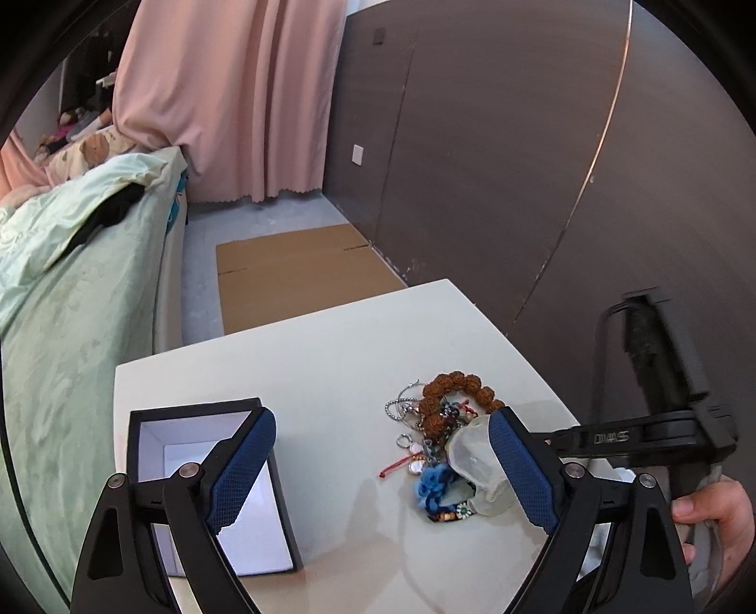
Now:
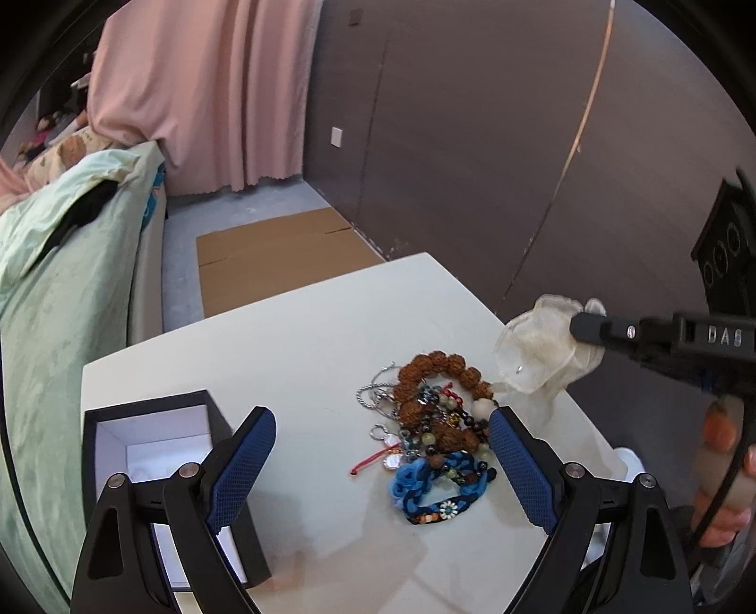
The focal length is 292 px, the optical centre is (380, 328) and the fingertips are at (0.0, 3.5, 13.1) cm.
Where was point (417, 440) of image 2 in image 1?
[439, 448]
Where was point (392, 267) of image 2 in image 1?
[414, 292]
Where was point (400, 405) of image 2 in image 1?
[424, 417]
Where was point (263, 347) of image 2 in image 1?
[297, 361]
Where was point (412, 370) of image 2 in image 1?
[435, 387]
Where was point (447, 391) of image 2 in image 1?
[465, 406]
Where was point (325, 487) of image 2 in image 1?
[355, 487]
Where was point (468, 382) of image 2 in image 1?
[483, 400]
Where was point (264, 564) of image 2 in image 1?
[298, 554]
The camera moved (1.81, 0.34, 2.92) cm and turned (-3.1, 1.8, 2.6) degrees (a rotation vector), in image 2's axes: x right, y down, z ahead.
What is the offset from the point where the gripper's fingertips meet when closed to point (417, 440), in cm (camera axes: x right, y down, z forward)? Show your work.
In image 1: (439, 448)
Lens distortion: too large to triangulate
Estimated depth ≈ 19.7 cm
Right of the camera ≈ 2.7 cm
Down from the camera ≈ 8.0 cm
From the fingertips = (right, down, depth) − fingertips = (2.7, 8.0, 19.7) − (0.0, 3.5, 13.1) = (2.7, 4.5, 6.6) cm
Between the fingers? no
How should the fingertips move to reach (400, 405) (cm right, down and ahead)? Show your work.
In image 1: (424, 417)
Lens distortion: too large to triangulate
Estimated depth ≈ 21.0 cm
Right of the camera ≈ 1.5 cm
Down from the camera ≈ 5.7 cm
From the fingertips = (right, down, depth) − fingertips = (1.5, 5.7, 21.0) − (0.0, 3.5, 13.1) = (1.5, 2.2, 7.9) cm
Between the fingers? no
